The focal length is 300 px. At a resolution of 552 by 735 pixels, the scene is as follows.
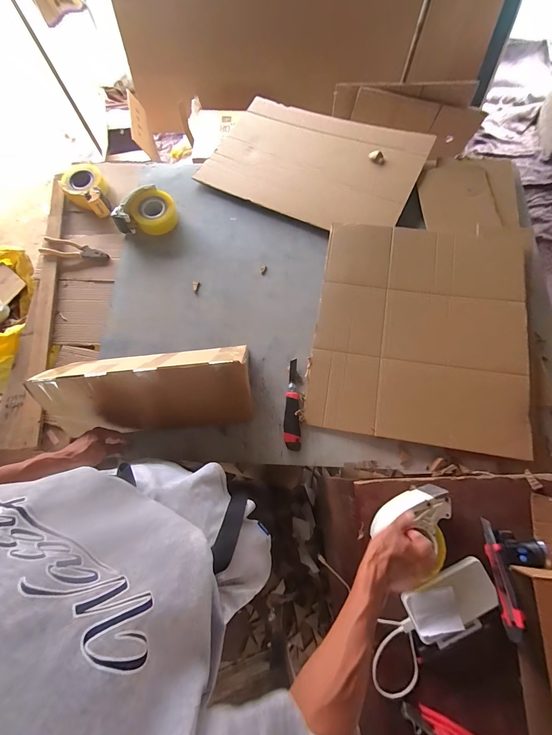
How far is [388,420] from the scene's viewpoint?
0.721 m

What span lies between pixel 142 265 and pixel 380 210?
789mm

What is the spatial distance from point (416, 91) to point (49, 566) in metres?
1.836

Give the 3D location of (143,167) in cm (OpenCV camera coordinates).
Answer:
(-42.8, -64.9, 97.7)

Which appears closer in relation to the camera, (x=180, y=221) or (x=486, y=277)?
(x=486, y=277)

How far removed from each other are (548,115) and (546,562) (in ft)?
8.167

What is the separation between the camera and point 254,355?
797 mm

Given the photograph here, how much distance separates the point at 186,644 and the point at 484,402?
0.739 m

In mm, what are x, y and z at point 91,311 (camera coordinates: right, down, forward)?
(-518, -158, 846)

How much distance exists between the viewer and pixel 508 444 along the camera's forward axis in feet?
2.227

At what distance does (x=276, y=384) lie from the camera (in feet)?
2.512

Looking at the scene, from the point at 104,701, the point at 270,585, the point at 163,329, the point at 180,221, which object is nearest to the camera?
the point at 104,701

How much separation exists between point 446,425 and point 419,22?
1.515m

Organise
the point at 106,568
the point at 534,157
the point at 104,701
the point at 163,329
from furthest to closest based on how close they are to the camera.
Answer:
1. the point at 534,157
2. the point at 163,329
3. the point at 106,568
4. the point at 104,701

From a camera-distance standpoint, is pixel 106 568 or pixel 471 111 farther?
pixel 471 111

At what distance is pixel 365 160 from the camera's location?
36.72 inches

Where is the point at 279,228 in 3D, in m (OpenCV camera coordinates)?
(0.010, -0.412, 0.892)

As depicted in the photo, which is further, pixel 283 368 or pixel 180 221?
pixel 180 221

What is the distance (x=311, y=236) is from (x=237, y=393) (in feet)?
1.725

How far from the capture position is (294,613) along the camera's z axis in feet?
3.914

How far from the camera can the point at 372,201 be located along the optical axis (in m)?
1.001

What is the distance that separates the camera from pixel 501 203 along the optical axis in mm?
867

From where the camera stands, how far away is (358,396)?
2.430 feet
